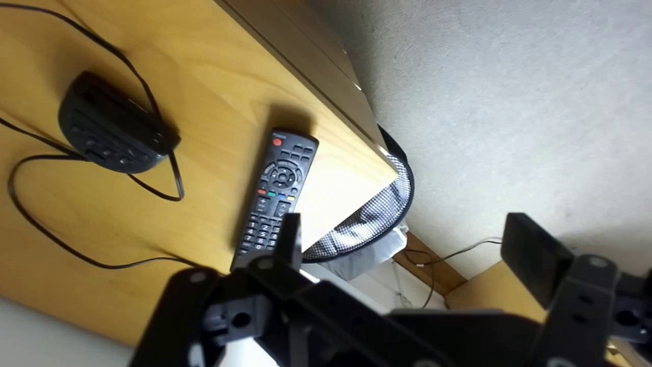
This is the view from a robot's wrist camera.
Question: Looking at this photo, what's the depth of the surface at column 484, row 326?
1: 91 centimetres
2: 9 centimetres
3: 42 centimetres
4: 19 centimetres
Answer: 2

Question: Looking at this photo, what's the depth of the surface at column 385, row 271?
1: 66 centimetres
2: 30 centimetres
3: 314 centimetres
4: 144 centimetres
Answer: 4

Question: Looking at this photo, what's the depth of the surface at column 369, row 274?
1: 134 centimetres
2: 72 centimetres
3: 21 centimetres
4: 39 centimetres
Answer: 1

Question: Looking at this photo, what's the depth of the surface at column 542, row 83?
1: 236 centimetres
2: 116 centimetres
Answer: 2

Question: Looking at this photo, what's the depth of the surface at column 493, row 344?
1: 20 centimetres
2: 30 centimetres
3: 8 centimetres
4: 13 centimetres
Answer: 3

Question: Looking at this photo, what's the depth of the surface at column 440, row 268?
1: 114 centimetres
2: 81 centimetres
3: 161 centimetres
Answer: 3

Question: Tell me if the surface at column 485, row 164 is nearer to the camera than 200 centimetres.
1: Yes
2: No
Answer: 1

